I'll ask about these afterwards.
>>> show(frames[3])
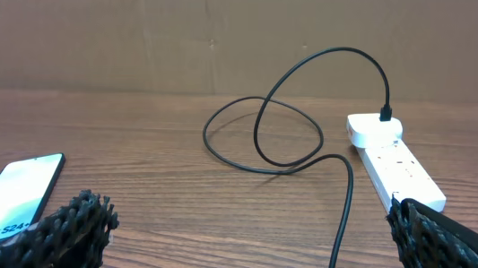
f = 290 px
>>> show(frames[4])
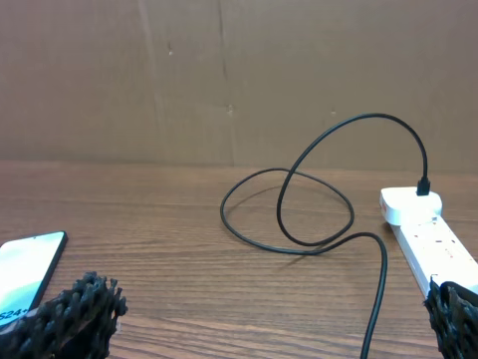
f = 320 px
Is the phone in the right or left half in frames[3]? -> left
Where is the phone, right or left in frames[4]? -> left
